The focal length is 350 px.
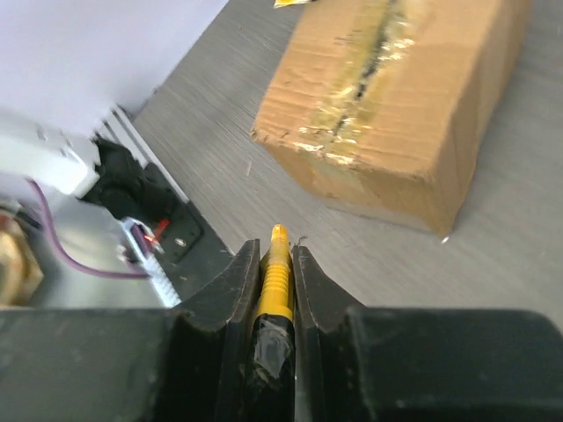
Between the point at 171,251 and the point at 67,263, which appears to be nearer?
the point at 171,251

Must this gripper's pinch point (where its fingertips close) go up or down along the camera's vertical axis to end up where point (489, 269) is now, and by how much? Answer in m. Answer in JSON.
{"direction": "down", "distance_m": 0.038}

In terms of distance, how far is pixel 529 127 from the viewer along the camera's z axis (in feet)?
1.127

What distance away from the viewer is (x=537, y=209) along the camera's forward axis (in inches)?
12.60

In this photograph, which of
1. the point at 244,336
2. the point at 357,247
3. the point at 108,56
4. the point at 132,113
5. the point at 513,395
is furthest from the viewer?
the point at 132,113

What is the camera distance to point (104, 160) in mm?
431

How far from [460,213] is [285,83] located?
221 mm

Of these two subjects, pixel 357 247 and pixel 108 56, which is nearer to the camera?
pixel 357 247

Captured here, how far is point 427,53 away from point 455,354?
0.799 ft

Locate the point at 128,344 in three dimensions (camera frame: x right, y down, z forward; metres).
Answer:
(-0.014, 0.012, 0.032)

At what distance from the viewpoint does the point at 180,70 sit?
2.158 feet

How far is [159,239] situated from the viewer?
1.763ft

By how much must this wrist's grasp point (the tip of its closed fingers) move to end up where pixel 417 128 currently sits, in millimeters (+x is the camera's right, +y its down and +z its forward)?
(87, -69, 65)

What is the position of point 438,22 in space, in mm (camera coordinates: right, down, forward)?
(106, -128, 231)

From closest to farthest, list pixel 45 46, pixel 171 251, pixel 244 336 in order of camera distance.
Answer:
pixel 244 336, pixel 171 251, pixel 45 46

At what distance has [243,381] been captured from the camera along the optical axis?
7.3 centimetres

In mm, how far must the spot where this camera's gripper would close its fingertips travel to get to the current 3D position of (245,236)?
326

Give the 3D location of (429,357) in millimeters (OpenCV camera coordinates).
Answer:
(13, 13, 31)

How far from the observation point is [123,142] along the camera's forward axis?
2.198 feet

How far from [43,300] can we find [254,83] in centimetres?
56.3

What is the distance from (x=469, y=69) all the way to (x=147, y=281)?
0.500m

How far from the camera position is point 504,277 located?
0.317 metres

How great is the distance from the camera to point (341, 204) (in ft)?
1.303

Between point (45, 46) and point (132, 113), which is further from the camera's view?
point (132, 113)

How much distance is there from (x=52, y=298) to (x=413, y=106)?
70.0 cm

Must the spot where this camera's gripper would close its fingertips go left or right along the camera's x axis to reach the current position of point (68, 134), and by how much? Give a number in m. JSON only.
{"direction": "left", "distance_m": 0.253}

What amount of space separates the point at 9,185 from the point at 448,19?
797mm
